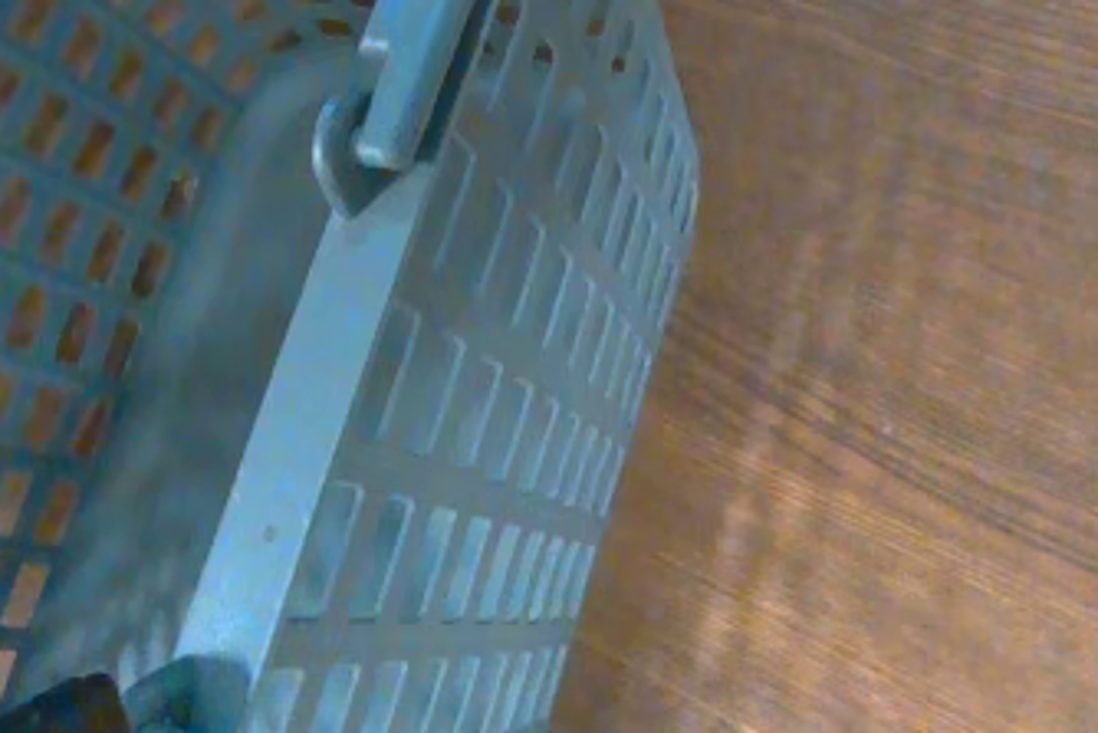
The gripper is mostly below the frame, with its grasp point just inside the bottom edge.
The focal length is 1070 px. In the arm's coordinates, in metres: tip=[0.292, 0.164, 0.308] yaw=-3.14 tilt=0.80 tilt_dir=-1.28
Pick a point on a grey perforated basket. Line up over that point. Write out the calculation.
Grey perforated basket: pixel (11, 251)
Where the gripper would land: (906, 697)
Error right in the image ≈ -0.307 m
Error up in the image ≈ 0.152 m
Image right, in the arm's axes = (cos(yaw), sin(yaw)) = (cos(-3.14), sin(-3.14)) = (-1.000, -0.002)
Image up, in the arm's axes = (-sin(yaw), cos(yaw)) = (0.002, -1.000)
Move = error right * image right + error up * image up = -0.307 * (-1.000, -0.002) + 0.152 * (0.002, -1.000) = (0.307, -0.151) m
New position = tip + move = (0.292, 0.164) + (0.307, -0.151) = (0.599, 0.013) m
Distance to move = sqrt(0.307^2 + (-0.151)^2) = 0.342 m
Lined up already (within 0.02 m)? 0.342 >= 0.02, so no
